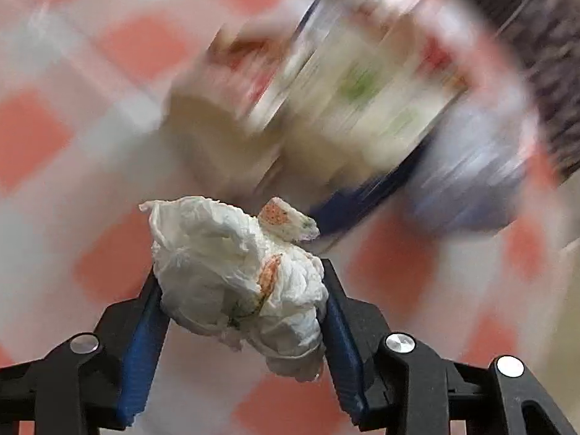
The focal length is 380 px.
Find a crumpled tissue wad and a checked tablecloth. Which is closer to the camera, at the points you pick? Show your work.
Crumpled tissue wad: at (238, 276), depth ~ 9.6 cm
Checked tablecloth: at (16, 140), depth ~ 20.3 cm
Comparison: 9.6 < 20.3
Closer to the camera: crumpled tissue wad
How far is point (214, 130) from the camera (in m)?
0.211
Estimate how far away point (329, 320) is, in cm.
9.4
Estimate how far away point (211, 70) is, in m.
0.197
